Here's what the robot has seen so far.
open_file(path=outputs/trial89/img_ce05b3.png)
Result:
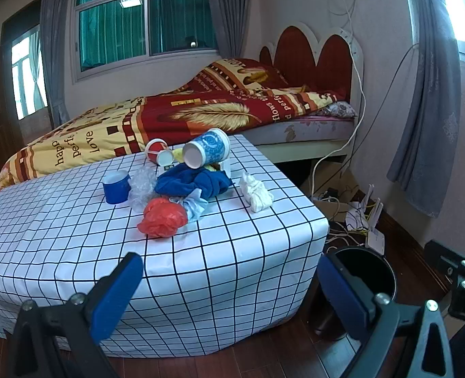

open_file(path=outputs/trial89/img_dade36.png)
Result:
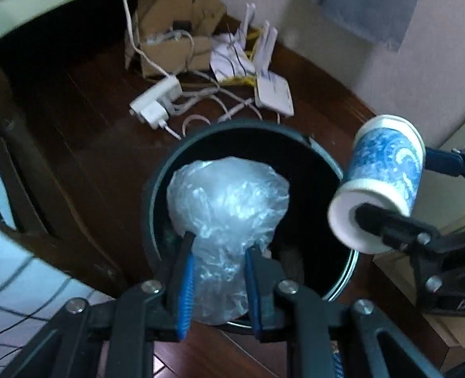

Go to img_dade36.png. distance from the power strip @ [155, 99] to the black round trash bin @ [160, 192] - 15 in
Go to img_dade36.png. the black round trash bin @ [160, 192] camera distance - 10 in
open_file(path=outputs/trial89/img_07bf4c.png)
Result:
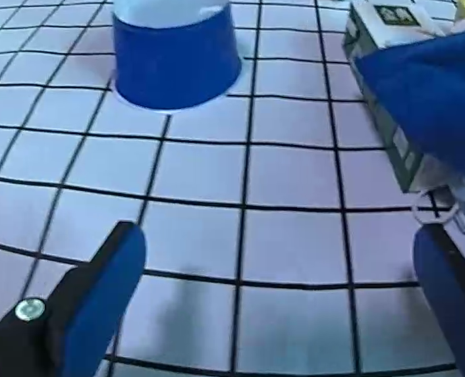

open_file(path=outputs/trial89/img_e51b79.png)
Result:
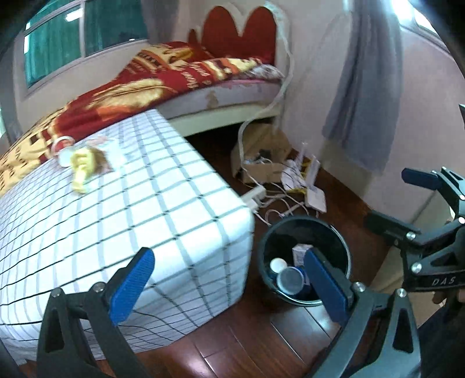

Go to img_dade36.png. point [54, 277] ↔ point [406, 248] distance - 7 in
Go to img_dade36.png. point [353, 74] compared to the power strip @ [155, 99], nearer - the power strip @ [155, 99]
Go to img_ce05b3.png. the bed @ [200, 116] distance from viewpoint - 30 in
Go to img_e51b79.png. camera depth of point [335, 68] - 21 in
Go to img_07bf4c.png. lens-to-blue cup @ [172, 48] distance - 8 in
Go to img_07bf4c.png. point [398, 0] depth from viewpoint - 12 in
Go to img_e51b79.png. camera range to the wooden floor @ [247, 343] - 16 in
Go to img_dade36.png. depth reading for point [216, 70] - 26 in
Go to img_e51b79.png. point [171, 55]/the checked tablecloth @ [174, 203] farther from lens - point [171, 55]
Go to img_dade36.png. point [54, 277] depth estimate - 4 in
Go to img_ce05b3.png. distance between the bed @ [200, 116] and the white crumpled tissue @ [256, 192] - 20 in
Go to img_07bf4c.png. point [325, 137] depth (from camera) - 8 in
